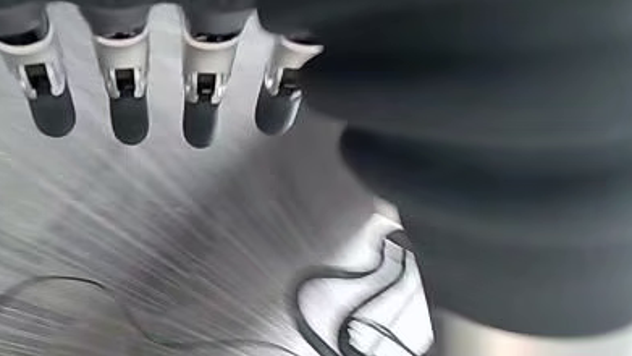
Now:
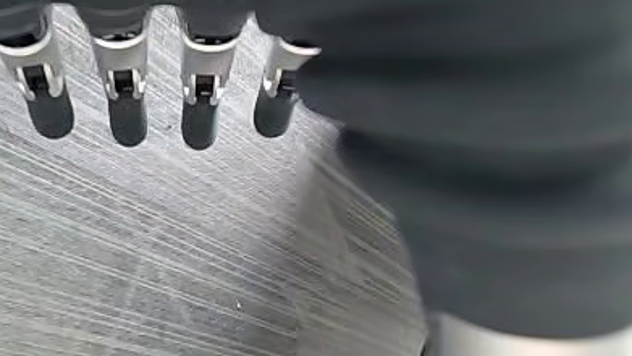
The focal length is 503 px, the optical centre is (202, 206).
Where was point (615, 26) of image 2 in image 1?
on the gripper
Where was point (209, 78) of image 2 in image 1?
on the gripper
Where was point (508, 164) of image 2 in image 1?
on the gripper
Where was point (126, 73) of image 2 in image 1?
on the gripper
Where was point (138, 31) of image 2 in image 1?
on the gripper
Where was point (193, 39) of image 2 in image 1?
on the gripper
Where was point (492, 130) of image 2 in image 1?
on the gripper
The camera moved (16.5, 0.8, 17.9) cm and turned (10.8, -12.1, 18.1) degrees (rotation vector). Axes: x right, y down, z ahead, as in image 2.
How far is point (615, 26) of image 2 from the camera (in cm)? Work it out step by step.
Match in image 1: it moves with the camera, so can't triangulate
Depth by eye ≈ 5.3 cm
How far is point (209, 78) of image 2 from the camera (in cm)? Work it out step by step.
Match in image 1: it moves with the camera, so can't triangulate
Depth by eye ≈ 17.3 cm
